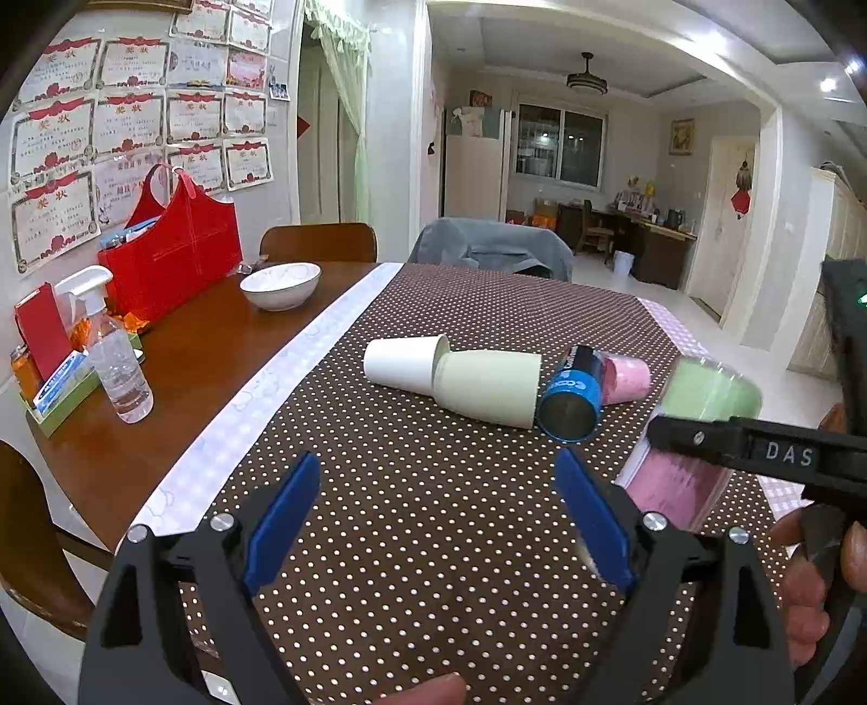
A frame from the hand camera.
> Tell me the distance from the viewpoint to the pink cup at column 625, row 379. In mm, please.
About 343 mm
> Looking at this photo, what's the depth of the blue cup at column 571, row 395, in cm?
About 30.1 cm
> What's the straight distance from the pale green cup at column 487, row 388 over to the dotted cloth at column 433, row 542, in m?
About 0.150 m
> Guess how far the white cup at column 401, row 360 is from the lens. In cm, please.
About 35.9 cm
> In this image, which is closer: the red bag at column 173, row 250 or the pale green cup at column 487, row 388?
The pale green cup
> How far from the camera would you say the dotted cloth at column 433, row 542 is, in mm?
About 232 mm
